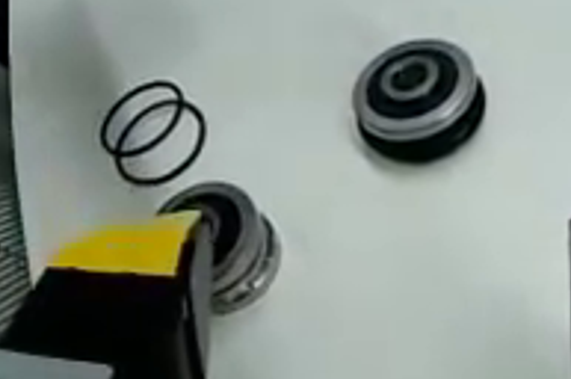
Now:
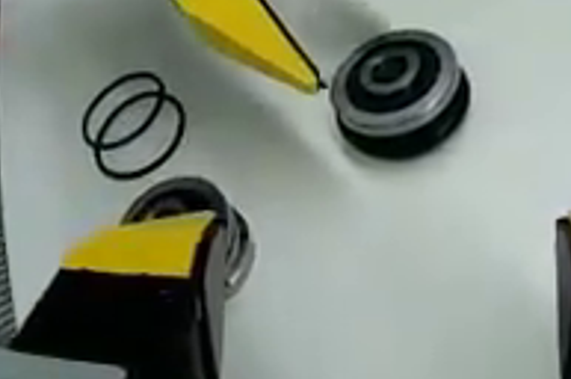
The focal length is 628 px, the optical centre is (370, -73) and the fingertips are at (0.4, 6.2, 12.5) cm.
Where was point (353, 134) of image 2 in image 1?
[374, 139]
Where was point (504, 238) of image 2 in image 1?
[513, 243]
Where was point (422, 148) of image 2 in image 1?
[441, 152]
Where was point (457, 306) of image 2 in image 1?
[468, 310]
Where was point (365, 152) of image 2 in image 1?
[386, 156]
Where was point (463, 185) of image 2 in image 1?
[478, 188]
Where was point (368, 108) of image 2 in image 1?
[389, 113]
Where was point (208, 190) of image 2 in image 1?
[235, 196]
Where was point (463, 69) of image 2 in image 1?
[479, 77]
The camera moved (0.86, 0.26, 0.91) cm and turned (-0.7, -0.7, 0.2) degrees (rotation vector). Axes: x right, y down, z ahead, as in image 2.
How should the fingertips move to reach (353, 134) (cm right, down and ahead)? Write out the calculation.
In image 1: (374, 139)
Lens distortion: small
Corrected for the turn = (374, 139) rotated by (0.7, 0.7, -0.2) degrees = (382, 130)
Shift in x = 382 − 353 = 29 px
Pixels from centre = 382 − 370 = 12 px
Depth = (focal length × move right − pixels from centre × move ahead) / shift = (628 × 0.86 − 12 × 0.91) / 29 = (540.08 − 10.92) / 29 = 529.16 / 29 = 18.2 cm
Right of the camera ≈ -0.5 cm
Down from the camera ≈ 6.2 cm
Offset = (right, down, depth) − fingertips = (-0.5, 6.2, 18.2) − (0.4, 6.2, 12.5) = (-0.9, 0.0, 5.7) cm
Would the fingertips close on that exact spot? no
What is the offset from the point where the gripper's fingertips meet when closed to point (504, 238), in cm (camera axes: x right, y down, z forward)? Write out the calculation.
In image 1: (513, 243)
Lens distortion: too large to triangulate
Estimated depth ≈ 15.1 cm
Right of the camera ≈ 3.6 cm
Down from the camera ≈ 8.3 cm
Offset = (right, down, depth) − fingertips = (3.6, 8.3, 15.1) − (0.4, 6.2, 12.5) = (3.2, 2.1, 2.6) cm
Would the fingertips close on that exact spot? no
